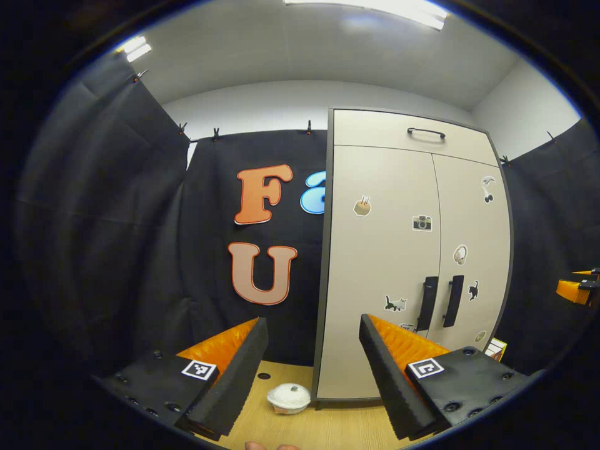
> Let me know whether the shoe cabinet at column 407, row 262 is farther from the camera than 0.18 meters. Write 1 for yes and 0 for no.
1
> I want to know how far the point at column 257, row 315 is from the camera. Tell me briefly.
About 0.834 meters.
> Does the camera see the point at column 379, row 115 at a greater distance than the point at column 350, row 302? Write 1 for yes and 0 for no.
1
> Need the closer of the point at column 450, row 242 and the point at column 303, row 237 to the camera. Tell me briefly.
The point at column 450, row 242, it seems.
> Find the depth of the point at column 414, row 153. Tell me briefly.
Roughly 0.433 meters from the viewpoint.
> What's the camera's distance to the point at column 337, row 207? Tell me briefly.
Close to 0.444 meters.
